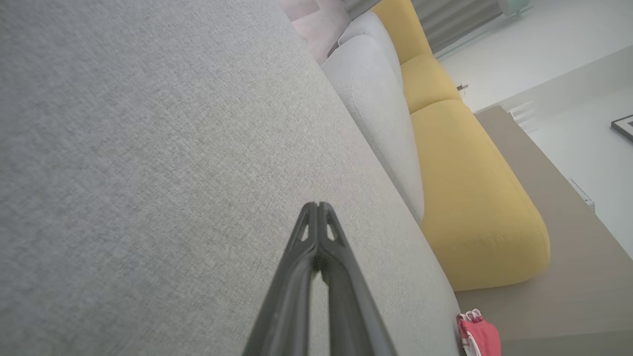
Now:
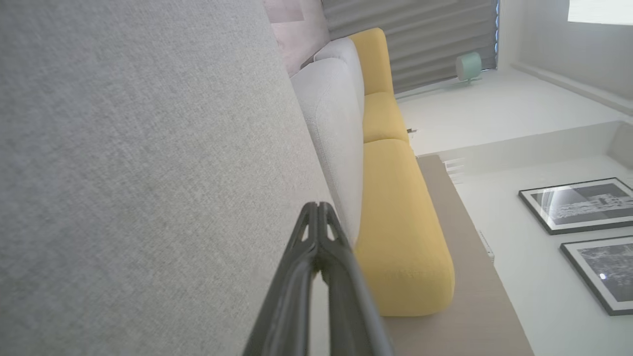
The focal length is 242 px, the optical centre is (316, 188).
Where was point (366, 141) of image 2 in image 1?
[412, 111]
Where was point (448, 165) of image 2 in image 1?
[514, 113]
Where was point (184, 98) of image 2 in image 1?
[222, 92]
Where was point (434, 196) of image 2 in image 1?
[505, 151]
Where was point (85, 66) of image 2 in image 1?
[136, 79]
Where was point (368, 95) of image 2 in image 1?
[405, 63]
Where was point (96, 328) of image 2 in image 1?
[190, 297]
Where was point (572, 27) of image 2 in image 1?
out of view
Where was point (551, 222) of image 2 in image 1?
out of view
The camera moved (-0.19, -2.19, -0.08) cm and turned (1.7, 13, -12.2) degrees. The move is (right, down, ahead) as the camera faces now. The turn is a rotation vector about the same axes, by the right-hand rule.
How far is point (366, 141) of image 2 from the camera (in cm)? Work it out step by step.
Same point in image 1: (412, 111)
Lens distortion: small
With the camera's turn undone = (412, 111) rotated by (-1.7, -13, 12.2) degrees = (365, 138)
Parallax in y = 138 - 141 = -3 px, too small to triangulate
Depth by eye ≈ 186.5 cm
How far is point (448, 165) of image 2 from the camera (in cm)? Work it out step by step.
Same point in image 1: (514, 113)
Lens distortion: too large to triangulate
Depth by eye ≈ 202.4 cm
